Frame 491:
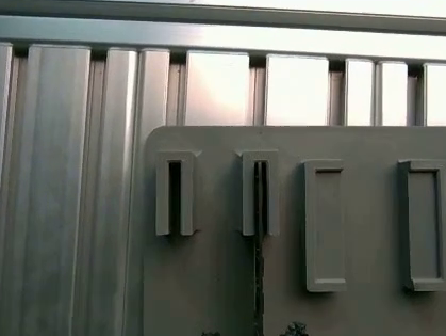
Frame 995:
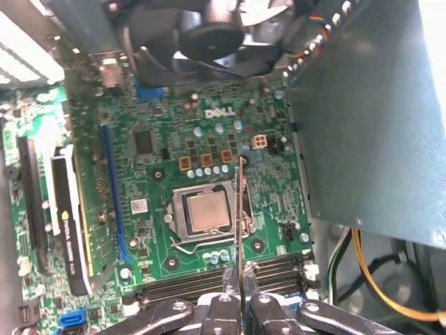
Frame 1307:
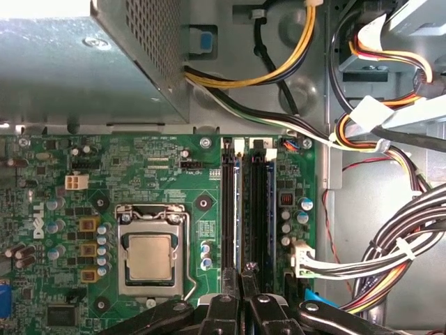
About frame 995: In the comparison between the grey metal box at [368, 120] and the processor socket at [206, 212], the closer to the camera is the grey metal box.
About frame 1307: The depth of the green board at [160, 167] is 20.0 centimeters.
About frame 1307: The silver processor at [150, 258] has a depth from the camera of 19.5 centimeters.
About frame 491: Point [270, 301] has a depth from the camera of 19.6 centimeters.
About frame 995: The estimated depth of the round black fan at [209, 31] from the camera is 13.5 centimeters.
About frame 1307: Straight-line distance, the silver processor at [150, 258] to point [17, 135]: 13.3 centimeters.
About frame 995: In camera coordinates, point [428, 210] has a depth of 12.9 centimeters.
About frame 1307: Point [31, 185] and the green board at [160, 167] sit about 9.4 centimeters from each other.
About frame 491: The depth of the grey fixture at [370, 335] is 19.5 centimeters.
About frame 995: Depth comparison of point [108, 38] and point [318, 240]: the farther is point [318, 240].
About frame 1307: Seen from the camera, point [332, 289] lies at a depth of 21.2 centimeters.
